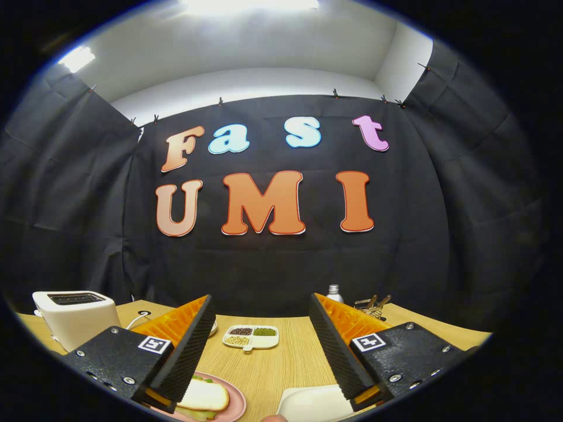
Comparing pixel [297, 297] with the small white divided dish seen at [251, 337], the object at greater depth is pixel [297, 297].
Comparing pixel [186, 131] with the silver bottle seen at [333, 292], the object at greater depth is pixel [186, 131].
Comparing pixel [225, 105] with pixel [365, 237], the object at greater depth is pixel [225, 105].
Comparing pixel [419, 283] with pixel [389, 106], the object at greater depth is pixel [389, 106].
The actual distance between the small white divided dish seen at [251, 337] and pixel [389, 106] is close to 165.9 centimeters.
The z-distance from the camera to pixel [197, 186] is 90.3 centimeters.
